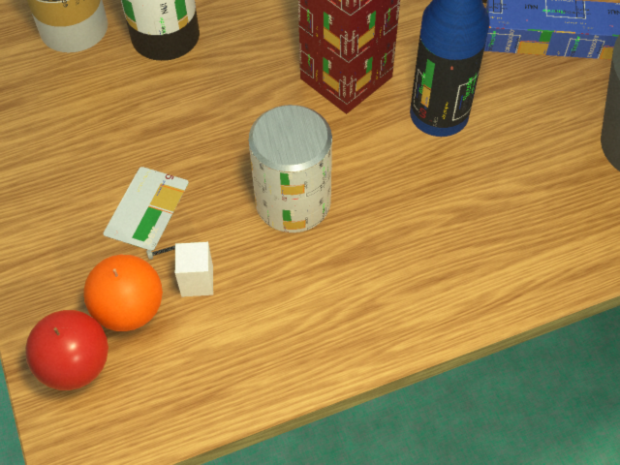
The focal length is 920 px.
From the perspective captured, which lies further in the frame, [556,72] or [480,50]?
[556,72]

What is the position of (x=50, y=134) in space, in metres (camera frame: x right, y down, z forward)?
(-0.268, -0.102, 0.956)

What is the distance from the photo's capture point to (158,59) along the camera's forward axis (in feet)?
3.298

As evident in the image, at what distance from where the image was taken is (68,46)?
1005 millimetres

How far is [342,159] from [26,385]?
1.219 feet

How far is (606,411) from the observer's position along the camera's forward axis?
1641mm

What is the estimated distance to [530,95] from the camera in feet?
3.205

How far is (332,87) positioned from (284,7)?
0.500 feet

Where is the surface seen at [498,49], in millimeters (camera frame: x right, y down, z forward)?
(205, -198, 1005)

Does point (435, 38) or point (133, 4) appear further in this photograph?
point (133, 4)

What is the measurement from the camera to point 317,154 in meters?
0.804

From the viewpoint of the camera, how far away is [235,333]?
83.7cm

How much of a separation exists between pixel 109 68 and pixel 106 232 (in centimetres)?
21.0

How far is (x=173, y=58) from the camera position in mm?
1007

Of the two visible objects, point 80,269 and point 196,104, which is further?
point 196,104

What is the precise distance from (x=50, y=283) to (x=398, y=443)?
0.906m

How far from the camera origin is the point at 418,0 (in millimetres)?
1050
